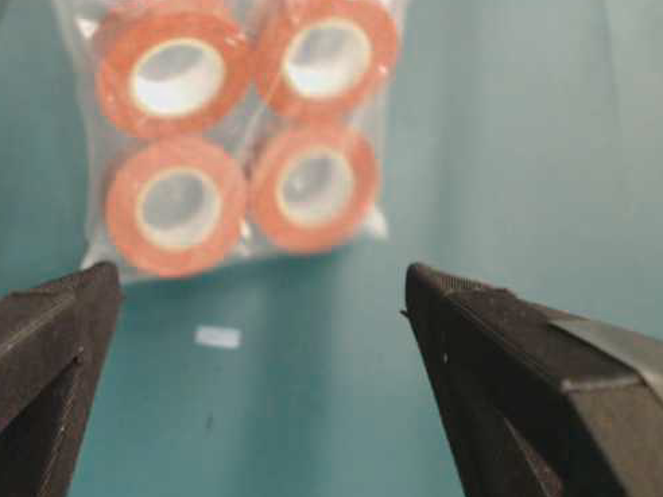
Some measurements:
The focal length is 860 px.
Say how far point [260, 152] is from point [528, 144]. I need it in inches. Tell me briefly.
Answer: A straight line from point [260, 152] to point [528, 144] would be 5.6 in long.
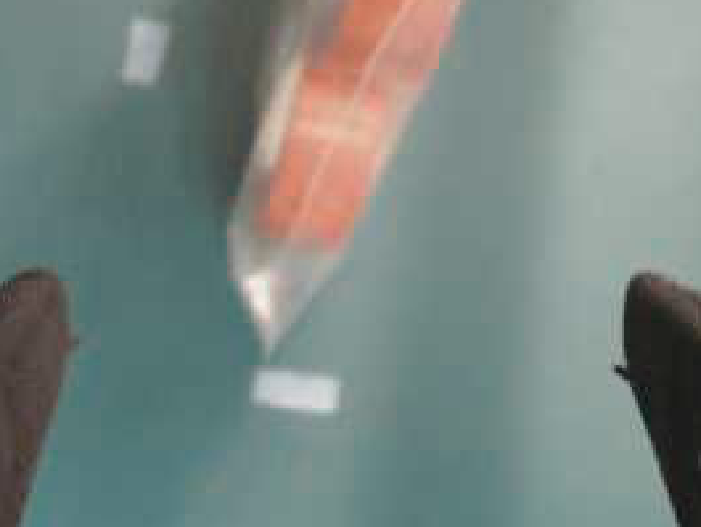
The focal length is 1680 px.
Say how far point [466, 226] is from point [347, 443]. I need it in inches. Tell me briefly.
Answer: A straight line from point [466, 226] to point [347, 443] would be 2.2 in long.
